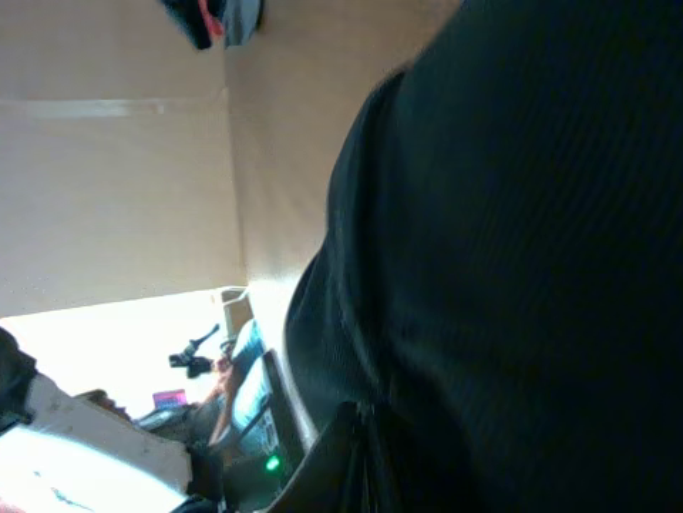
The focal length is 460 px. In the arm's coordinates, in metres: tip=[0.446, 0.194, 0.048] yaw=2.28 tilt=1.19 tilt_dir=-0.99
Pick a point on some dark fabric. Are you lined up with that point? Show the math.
Dark fabric: at (559, 294)
Spot straight below the gripper: (425, 409)
Gap right in the image ≈ 0.015 m
Gap up in the image ≈ 0.029 m
Image right, in the arm's axes = (cos(yaw), sin(yaw)) = (cos(2.28), sin(2.28)) = (-0.651, 0.759)
Image up, in the arm's axes = (-sin(yaw), cos(yaw)) = (-0.759, -0.651)
Move = gap right × image right + gap up × image up = 0.015 × (-0.651, 0.759) + 0.029 × (-0.759, -0.651) = (-0.032, -0.007) m
Target = tip + move = (0.446, 0.194) + (-0.032, -0.007) = (0.414, 0.187) m
Distance to move = √((-0.032)² + (-0.007)²) = 0.033 m
Lined up (within 0.02 m)? 0.033 ≥ 0.02, so no
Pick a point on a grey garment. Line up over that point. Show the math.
Grey garment: at (241, 22)
Spot straight below the gripper: (425, 409)
Gap right in the image ≈ -0.414 m
Gap up in the image ≈ 0.139 m
Image right, in the arm's axes = (cos(yaw), sin(yaw)) = (cos(2.28), sin(2.28)) = (-0.651, 0.759)
Image up, in the arm's axes = (-sin(yaw), cos(yaw)) = (-0.759, -0.651)
Move = gap right × image right + gap up × image up = -0.414 × (-0.651, 0.759) + 0.139 × (-0.759, -0.651) = (0.164, -0.405) m
Target = tip + move = (0.446, 0.194) + (0.164, -0.405) = (0.610, -0.211) m
Distance to move = √(0.164² + (-0.405)²) = 0.437 m
Lined up before moving (within 0.02 m)? 0.437 ≥ 0.02, so no
